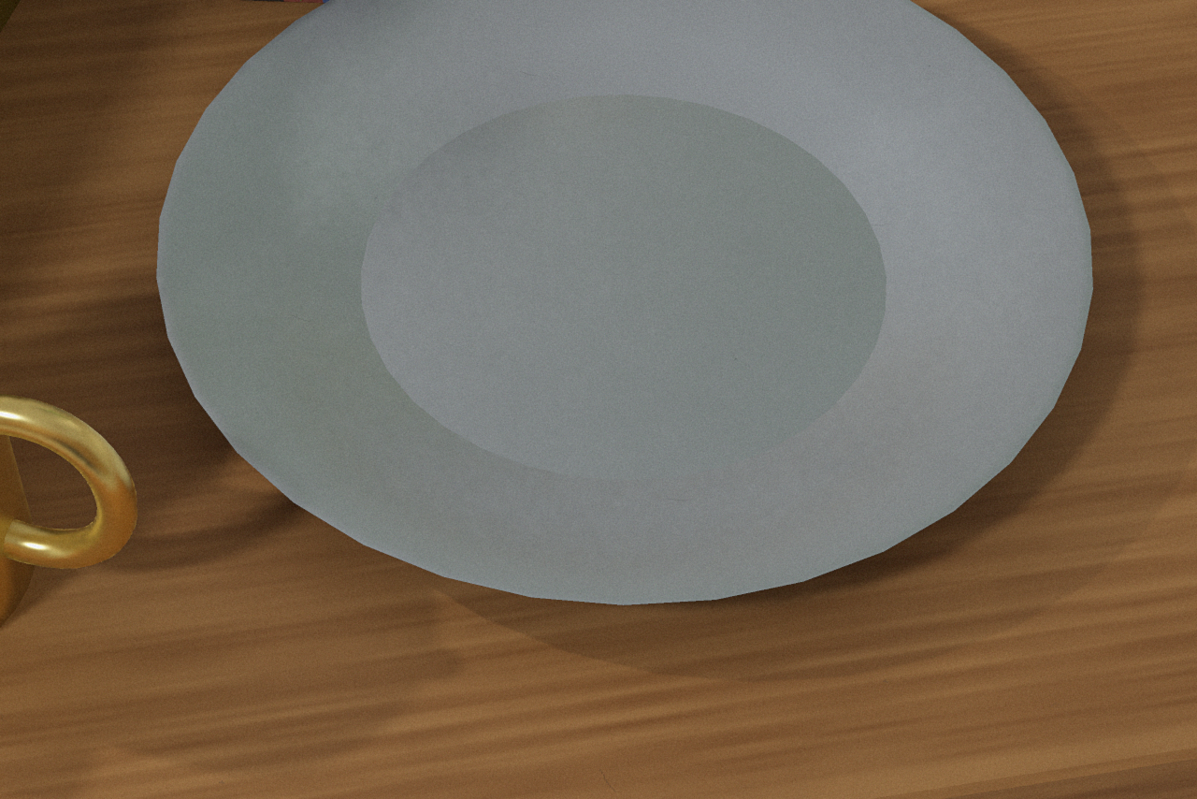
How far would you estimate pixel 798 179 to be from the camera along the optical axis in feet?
2.41

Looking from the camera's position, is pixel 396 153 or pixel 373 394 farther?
pixel 396 153

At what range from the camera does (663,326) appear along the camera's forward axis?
696 millimetres

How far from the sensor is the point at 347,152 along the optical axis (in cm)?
73.3

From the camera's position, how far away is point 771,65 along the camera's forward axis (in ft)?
2.49

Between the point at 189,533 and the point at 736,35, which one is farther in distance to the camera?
the point at 736,35

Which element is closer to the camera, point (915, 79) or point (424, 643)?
point (424, 643)

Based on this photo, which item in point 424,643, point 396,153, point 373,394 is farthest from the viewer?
point 396,153

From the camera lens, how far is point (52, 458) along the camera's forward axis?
0.67 meters

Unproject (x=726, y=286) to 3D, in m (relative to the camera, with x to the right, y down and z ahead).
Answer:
(0.037, -0.033, 0.706)

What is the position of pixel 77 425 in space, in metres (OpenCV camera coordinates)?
(-0.124, 0.006, 0.581)

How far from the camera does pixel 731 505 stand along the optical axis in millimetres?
648

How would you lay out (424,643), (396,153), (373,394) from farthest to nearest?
1. (396,153)
2. (373,394)
3. (424,643)

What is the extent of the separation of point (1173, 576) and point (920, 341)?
0.10 m

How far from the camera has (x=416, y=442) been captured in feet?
2.18

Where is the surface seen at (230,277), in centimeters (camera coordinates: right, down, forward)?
(-10.4, -3.4, 68.9)

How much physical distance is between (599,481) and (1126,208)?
0.19m

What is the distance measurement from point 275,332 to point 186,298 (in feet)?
0.09

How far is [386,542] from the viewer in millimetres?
621

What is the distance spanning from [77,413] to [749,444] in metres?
0.19

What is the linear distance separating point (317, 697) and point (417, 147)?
19.5cm

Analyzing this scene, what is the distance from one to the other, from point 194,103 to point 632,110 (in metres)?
0.14

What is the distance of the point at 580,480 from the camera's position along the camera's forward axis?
65.9cm
